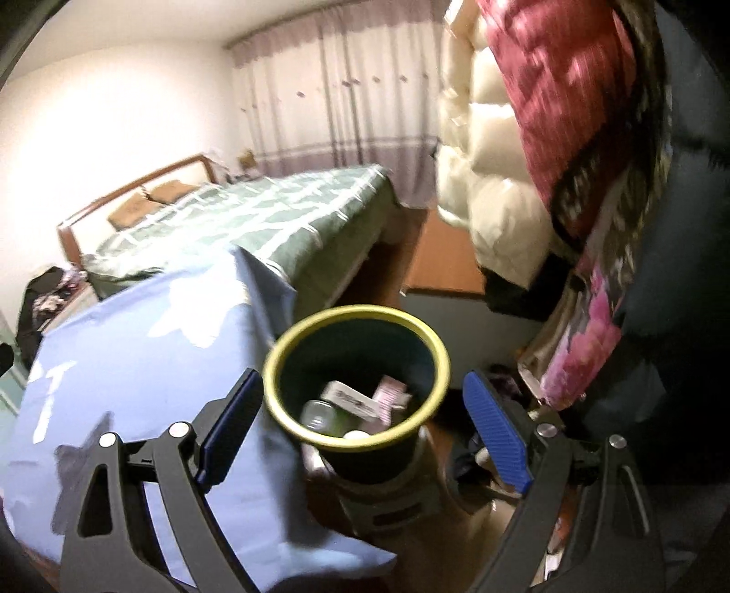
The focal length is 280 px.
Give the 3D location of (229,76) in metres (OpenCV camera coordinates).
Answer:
(-1.738, -2.909, 2.488)

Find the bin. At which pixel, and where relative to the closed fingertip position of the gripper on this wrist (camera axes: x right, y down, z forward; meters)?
(356, 379), offset (-0.011, 0.104, 0.344)

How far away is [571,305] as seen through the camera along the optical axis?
0.259m

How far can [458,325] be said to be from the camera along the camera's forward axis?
69.0cm

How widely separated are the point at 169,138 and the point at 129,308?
290.1cm

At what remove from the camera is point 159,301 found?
1.419 ft

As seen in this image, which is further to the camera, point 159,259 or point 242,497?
point 159,259

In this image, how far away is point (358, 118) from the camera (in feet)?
8.381

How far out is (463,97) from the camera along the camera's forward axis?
0.974 feet

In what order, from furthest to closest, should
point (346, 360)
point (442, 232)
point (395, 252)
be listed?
1. point (395, 252)
2. point (442, 232)
3. point (346, 360)

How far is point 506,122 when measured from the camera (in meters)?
0.233

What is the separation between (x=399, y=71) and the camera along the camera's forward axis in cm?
212.3

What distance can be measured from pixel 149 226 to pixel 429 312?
2.189 meters

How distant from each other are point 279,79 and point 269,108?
1.303 ft

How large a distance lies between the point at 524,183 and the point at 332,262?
1074mm

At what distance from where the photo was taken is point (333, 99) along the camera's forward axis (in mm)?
2484

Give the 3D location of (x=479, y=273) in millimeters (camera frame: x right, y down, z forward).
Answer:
(310, -66, 696)

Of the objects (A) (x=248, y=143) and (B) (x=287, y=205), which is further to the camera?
(A) (x=248, y=143)
